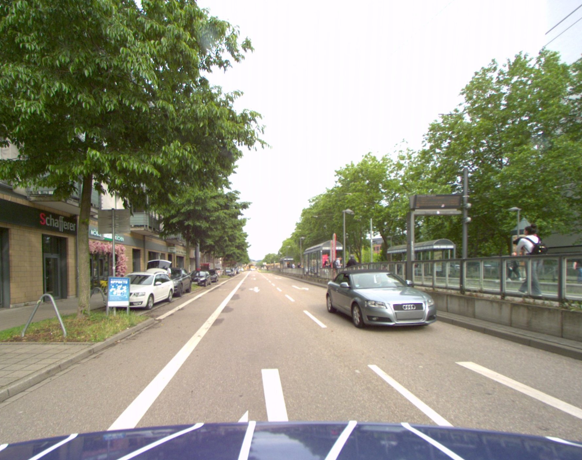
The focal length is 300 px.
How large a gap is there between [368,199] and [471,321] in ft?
125

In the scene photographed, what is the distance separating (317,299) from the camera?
14.6m

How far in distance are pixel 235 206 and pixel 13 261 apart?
1519cm

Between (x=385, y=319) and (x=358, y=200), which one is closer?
(x=385, y=319)

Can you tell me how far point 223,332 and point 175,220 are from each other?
583 inches

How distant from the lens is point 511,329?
21.3 feet

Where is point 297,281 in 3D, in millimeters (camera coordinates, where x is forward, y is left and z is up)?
(30755, -510, -5373)

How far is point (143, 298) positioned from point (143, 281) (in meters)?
3.21

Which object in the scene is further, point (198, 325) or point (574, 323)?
point (198, 325)

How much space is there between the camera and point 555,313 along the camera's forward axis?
6088mm

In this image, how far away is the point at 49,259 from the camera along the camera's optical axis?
12.2 metres

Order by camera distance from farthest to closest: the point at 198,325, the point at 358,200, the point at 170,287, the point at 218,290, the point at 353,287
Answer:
the point at 358,200 → the point at 218,290 → the point at 170,287 → the point at 353,287 → the point at 198,325

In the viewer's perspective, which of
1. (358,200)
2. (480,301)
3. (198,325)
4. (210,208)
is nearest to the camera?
(480,301)

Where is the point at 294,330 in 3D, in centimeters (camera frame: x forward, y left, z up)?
(767, -6, -266)

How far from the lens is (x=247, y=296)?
17066 mm

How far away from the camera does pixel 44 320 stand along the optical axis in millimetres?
8184

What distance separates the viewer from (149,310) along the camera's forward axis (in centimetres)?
1077

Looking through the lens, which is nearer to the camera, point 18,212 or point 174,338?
point 174,338

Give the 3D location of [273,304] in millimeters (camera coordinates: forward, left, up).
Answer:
(13105, 864, -3350)

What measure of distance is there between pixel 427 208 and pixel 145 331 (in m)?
9.91

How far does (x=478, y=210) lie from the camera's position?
137 feet

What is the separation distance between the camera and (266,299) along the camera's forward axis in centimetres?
1510

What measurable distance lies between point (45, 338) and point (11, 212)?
6626mm
